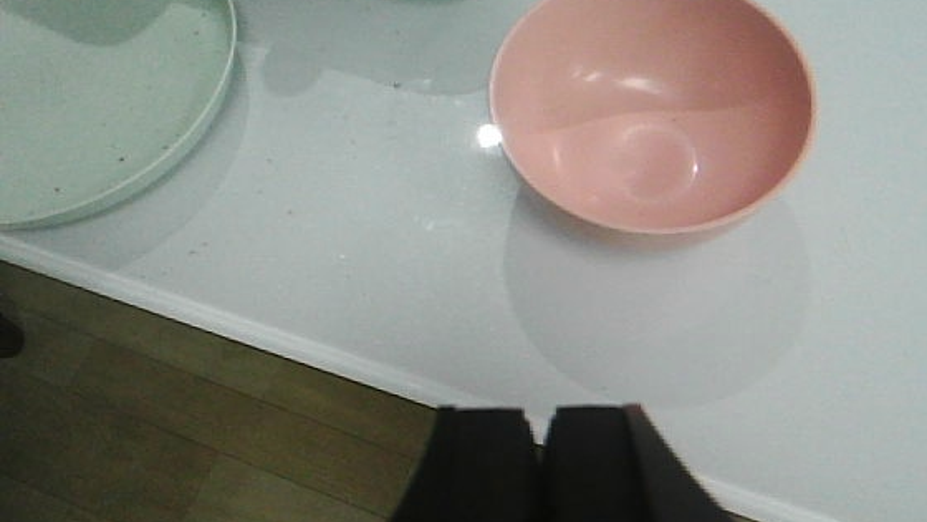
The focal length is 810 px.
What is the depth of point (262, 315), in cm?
35.7
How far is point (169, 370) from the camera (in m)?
1.16
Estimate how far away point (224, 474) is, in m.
1.09
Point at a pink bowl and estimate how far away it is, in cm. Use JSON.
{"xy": [653, 96], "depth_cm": 39.4}
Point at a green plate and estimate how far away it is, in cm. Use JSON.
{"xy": [116, 14], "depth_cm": 42.8}
